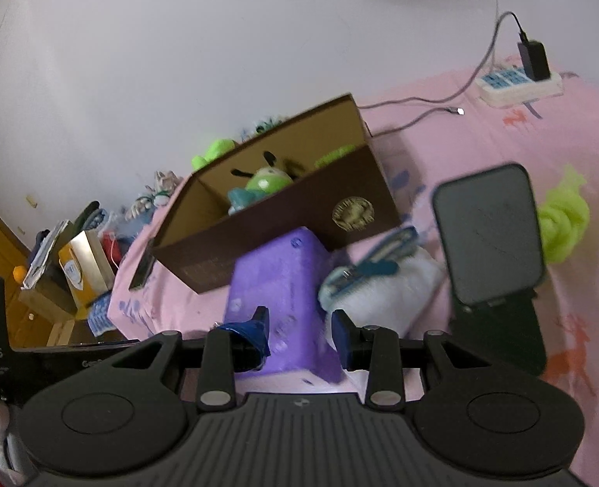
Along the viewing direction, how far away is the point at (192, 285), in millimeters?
The point at (192, 285) sits 409 millimeters from the camera.
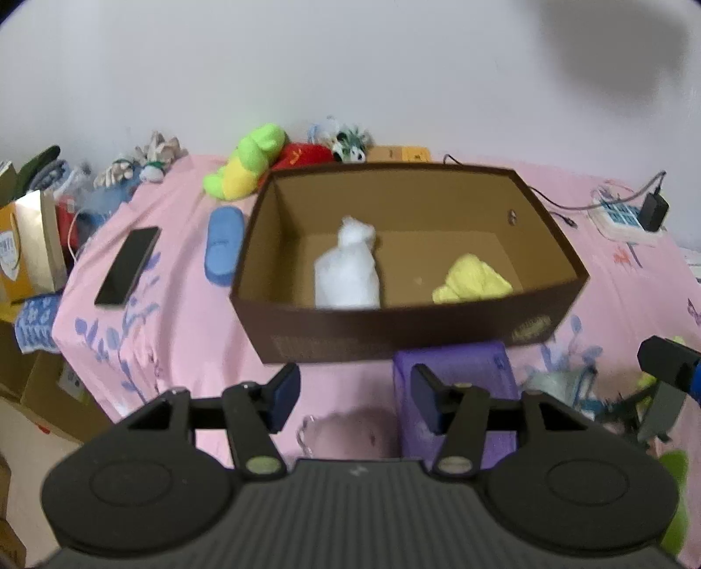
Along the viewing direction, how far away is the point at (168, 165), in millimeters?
The point at (168, 165) sits 609 millimeters from the camera.
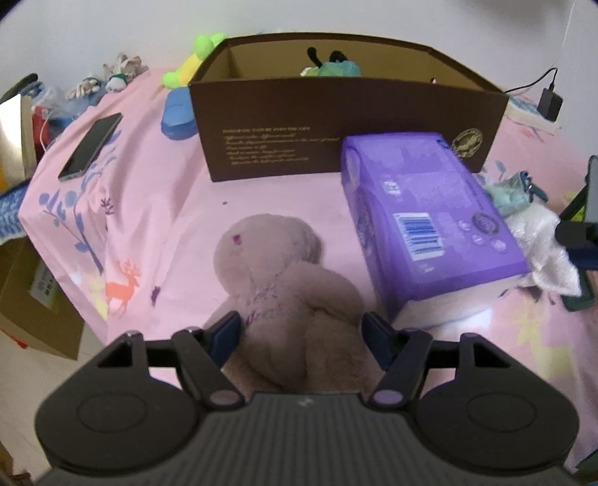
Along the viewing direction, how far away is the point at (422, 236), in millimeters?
The point at (422, 236) sits 154 millimeters from the camera.
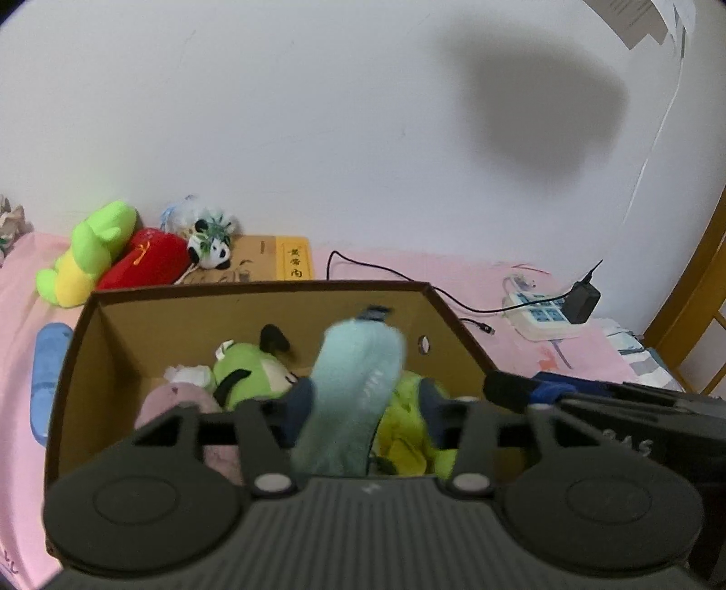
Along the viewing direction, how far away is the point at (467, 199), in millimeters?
The point at (467, 199) sits 571 millimeters from the camera.
